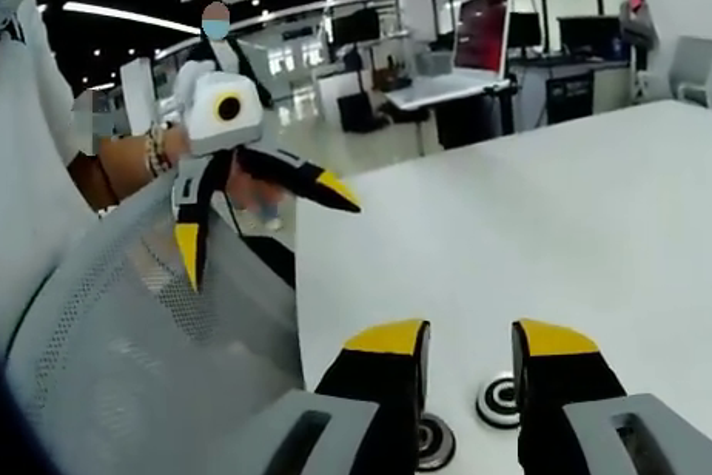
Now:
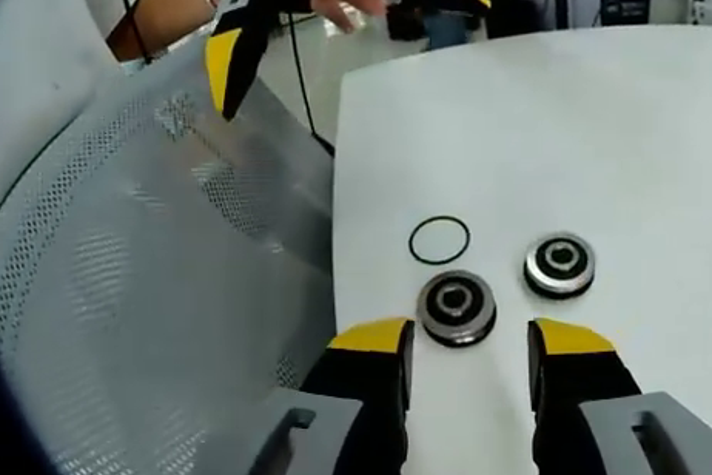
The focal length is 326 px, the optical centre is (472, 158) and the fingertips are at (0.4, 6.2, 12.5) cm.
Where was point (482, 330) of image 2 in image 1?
[447, 456]
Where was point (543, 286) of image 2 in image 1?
[494, 420]
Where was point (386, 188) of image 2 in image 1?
[351, 314]
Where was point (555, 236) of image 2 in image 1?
[500, 377]
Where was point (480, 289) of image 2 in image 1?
[438, 426]
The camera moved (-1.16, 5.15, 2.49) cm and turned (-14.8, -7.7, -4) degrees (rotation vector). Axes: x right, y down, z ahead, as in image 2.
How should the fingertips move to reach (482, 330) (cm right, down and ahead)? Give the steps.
Same point in image 1: (447, 456)
Lens distortion: too large to triangulate
Depth ≈ 15.4 cm
Right of the camera ≈ 0.6 cm
Down from the camera ≈ 9.0 cm
Offset = (right, down, depth) − fingertips = (0.6, 9.0, 15.4) − (0.4, 6.2, 12.5) = (0.2, 2.8, 2.9) cm
Between the fingers? no
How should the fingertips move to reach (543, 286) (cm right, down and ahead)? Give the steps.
Same point in image 1: (494, 420)
Lens distortion: too large to triangulate
Depth ≈ 17.0 cm
Right of the camera ≈ 4.0 cm
Down from the camera ≈ 7.1 cm
Offset = (right, down, depth) − fingertips = (4.0, 7.1, 17.0) − (0.4, 6.2, 12.5) = (3.6, 0.9, 4.5) cm
Between the fingers? no
